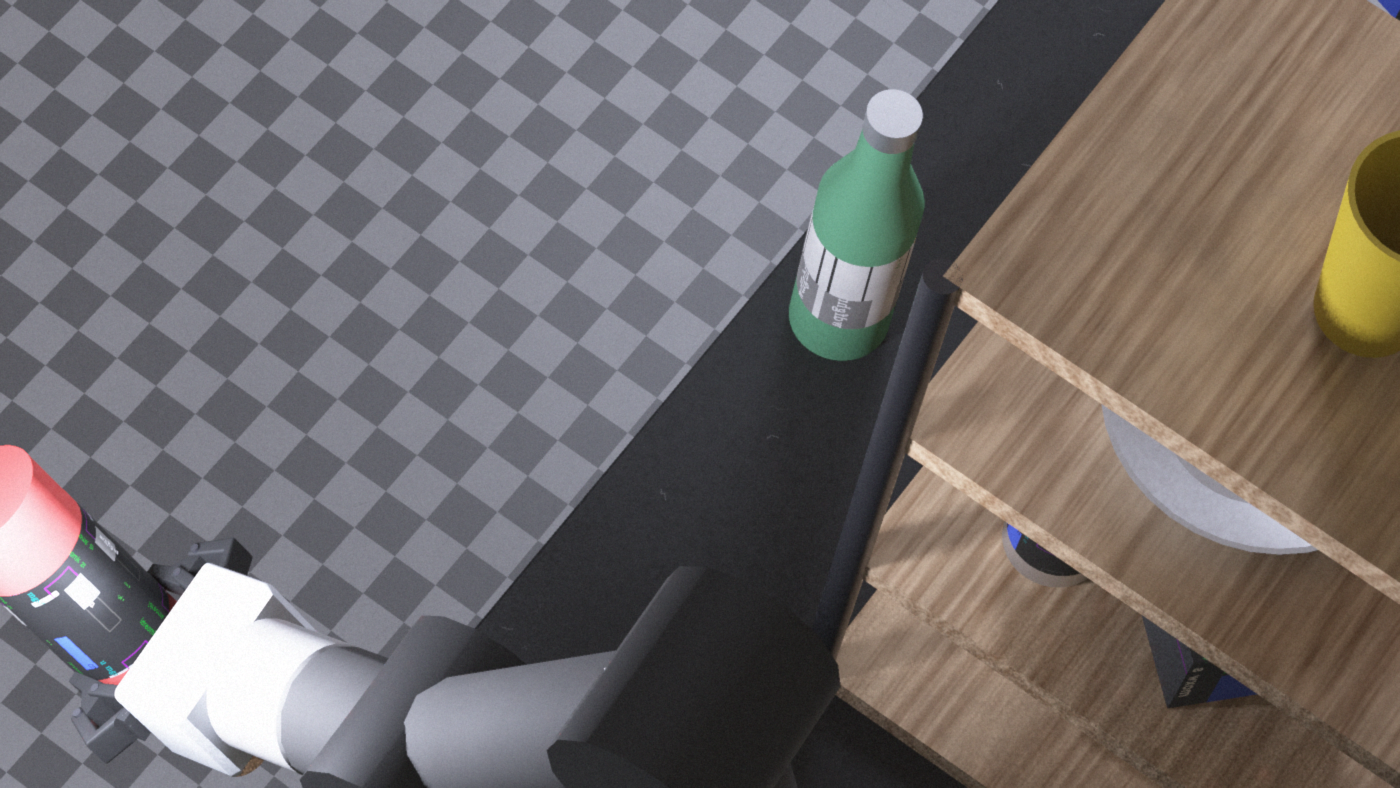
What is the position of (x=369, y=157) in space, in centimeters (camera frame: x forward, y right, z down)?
(298.4, -27.5, -19.7)

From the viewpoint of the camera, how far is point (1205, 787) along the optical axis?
1820 mm

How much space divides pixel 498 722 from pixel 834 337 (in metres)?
0.61

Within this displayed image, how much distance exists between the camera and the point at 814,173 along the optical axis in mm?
3017

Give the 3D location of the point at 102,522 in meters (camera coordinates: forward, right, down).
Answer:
(2.815, -0.469, 0.101)

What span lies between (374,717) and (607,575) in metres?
0.45

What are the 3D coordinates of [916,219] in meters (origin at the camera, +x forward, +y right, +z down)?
(1.984, 0.120, -0.097)

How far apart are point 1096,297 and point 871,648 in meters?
0.46

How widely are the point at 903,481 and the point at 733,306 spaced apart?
0.90 m

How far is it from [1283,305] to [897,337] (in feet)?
1.76

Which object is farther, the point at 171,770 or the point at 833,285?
the point at 171,770

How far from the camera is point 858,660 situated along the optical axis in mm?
2000

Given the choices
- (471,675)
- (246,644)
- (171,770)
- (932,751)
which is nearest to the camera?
(471,675)

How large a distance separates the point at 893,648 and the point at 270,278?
1054 millimetres

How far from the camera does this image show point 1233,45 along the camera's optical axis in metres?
1.66

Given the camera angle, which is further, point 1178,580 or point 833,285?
point 833,285

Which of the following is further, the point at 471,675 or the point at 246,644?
the point at 246,644

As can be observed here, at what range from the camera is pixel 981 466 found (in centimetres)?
171.8

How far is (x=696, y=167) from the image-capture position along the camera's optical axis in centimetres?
300.9

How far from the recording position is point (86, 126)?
2.97m

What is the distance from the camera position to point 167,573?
1.78 meters

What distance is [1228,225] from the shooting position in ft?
5.29

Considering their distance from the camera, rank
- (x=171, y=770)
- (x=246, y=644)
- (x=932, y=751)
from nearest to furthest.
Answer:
1. (x=246, y=644)
2. (x=932, y=751)
3. (x=171, y=770)
